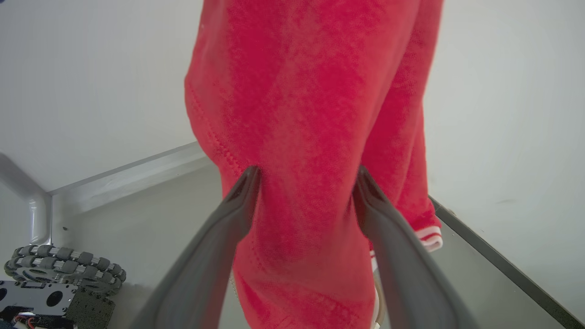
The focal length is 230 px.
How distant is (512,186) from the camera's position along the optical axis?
53.2 cm

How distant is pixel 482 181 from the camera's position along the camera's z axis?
587 mm

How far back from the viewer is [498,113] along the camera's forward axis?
514mm

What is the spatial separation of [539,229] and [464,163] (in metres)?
0.22

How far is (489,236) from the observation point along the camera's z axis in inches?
23.98

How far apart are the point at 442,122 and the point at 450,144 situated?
64 mm

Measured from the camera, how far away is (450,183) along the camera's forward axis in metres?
0.66

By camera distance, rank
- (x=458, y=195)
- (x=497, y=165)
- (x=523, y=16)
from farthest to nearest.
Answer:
1. (x=458, y=195)
2. (x=497, y=165)
3. (x=523, y=16)

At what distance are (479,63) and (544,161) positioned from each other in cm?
26.2

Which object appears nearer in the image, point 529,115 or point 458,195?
point 529,115

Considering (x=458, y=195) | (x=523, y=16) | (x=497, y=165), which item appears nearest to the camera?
(x=523, y=16)

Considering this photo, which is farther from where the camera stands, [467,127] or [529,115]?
[467,127]

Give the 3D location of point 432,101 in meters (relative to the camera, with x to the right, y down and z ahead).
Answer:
(0.390, -0.227, 0.636)

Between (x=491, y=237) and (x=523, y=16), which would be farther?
(x=491, y=237)

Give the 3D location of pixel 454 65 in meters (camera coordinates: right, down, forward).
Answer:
(0.406, -0.294, 0.563)

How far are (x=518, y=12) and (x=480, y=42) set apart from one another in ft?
0.27

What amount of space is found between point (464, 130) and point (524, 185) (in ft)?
0.61

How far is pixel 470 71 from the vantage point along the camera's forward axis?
1.759 feet

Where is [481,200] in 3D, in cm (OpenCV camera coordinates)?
(50.6, 5.2, 60.3)

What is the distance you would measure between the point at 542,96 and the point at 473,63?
0.525 ft

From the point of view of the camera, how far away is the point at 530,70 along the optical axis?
44.3 centimetres

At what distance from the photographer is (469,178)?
61.3cm

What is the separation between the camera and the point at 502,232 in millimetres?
581
